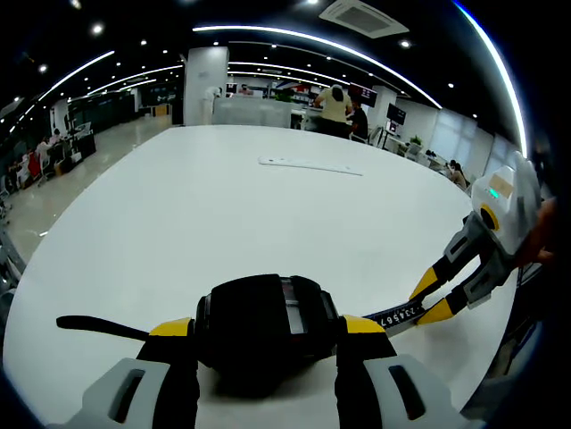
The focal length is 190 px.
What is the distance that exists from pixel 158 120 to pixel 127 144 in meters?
2.042

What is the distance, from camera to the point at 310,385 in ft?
0.352

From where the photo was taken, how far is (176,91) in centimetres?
400.4

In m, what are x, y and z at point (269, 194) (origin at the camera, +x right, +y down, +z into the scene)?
(-0.010, -0.055, 0.318)

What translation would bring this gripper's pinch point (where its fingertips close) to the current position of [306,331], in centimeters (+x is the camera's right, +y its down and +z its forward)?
(1.0, -1.3, -4.3)

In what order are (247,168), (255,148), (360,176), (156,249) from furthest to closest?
(255,148) > (360,176) > (247,168) > (156,249)

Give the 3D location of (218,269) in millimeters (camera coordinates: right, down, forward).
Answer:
(-60, 44, 187)

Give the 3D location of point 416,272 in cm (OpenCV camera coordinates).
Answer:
(20.2, 6.5, 21.2)

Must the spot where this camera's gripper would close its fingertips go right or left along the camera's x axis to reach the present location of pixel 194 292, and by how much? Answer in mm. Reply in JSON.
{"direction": "left", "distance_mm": 81}

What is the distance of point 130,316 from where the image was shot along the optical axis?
124 mm

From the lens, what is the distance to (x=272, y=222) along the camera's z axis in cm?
25.9

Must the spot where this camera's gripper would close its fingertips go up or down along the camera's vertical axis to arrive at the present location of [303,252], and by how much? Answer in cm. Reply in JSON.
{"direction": "up", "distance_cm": 2.8}

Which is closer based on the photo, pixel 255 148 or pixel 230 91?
pixel 255 148

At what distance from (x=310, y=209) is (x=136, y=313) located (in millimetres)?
272

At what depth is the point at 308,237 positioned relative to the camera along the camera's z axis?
24.3 cm

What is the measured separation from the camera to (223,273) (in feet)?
0.603

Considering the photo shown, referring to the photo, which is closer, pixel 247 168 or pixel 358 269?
pixel 358 269

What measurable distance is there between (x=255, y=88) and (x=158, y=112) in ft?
10.793

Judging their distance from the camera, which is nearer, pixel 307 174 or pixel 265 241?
pixel 265 241

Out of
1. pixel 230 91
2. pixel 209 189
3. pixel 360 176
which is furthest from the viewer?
pixel 230 91

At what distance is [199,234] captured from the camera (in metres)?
0.223

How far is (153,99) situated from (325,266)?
6.711 meters

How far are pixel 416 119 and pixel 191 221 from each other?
7358 millimetres

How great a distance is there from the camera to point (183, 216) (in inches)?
9.66

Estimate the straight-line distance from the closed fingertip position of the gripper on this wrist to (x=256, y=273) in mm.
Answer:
80

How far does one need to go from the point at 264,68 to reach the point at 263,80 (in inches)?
20.84

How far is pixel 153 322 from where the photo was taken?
12.8 centimetres
